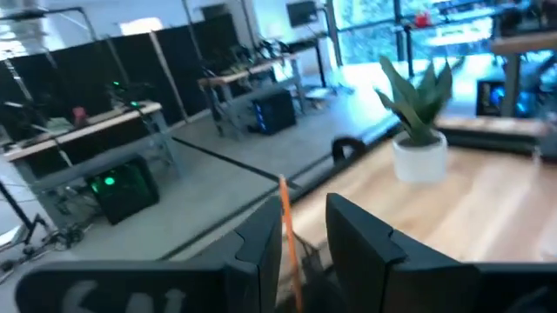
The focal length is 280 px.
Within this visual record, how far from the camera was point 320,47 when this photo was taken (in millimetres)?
4541

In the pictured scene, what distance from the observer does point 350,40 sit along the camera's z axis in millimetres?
5154

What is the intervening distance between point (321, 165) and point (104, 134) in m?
2.062

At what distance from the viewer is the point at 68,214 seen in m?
2.609

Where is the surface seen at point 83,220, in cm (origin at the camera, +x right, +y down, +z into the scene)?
(-184.7, 57.4, 261.4)

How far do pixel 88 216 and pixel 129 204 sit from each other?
0.469 metres

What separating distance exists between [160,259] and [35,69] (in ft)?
8.451

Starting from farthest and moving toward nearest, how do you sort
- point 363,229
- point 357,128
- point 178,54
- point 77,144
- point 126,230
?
point 178,54
point 357,128
point 77,144
point 126,230
point 363,229

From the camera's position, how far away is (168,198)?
267.5 centimetres

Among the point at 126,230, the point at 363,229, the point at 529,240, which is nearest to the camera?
the point at 363,229

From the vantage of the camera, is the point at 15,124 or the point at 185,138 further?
the point at 185,138

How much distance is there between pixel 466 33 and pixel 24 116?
5.412 metres

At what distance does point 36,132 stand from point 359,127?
3104 mm

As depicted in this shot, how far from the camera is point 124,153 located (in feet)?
8.487

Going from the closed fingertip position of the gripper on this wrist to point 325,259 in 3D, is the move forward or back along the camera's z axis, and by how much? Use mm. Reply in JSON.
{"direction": "forward", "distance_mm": 275}

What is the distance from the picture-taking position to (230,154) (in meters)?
3.341

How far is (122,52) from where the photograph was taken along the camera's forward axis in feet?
12.172

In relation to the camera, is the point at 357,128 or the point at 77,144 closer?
the point at 77,144

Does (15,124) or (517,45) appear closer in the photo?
(517,45)

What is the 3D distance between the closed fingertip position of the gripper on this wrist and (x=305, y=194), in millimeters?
499

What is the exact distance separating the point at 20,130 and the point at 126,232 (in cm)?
133.5

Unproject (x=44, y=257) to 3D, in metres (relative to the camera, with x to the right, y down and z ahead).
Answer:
(-1.905, 0.799, 2.254)

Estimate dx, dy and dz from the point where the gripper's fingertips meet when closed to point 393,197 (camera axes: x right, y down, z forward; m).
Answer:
(0.202, 0.053, 0.416)

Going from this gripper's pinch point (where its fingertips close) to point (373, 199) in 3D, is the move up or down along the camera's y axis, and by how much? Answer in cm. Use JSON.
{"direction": "down", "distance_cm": 5.8}

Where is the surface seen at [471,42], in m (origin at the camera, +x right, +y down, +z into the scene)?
(2.764, -1.695, 4.035)

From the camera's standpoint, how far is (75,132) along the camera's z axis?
2338 millimetres

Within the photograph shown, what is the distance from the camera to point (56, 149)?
96.94 inches
